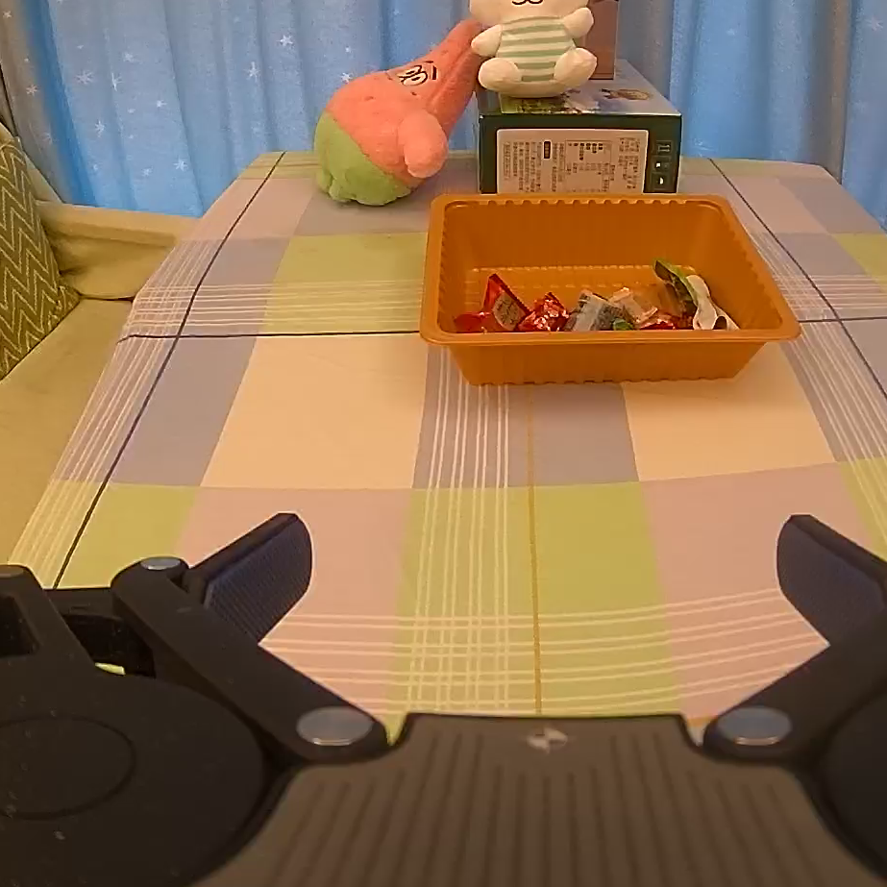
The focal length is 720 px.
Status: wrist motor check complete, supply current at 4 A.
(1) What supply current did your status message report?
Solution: 4 A
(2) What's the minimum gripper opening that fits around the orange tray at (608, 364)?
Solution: 275 millimeters.
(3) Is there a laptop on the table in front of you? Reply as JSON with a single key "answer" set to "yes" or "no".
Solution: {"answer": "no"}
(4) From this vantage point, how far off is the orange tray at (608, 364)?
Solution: 523 millimeters.
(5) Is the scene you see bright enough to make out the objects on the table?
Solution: Yes, it's well lit
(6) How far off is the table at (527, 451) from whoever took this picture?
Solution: 485 millimeters.
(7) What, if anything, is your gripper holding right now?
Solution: Nothing
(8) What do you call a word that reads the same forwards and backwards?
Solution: A palindrome
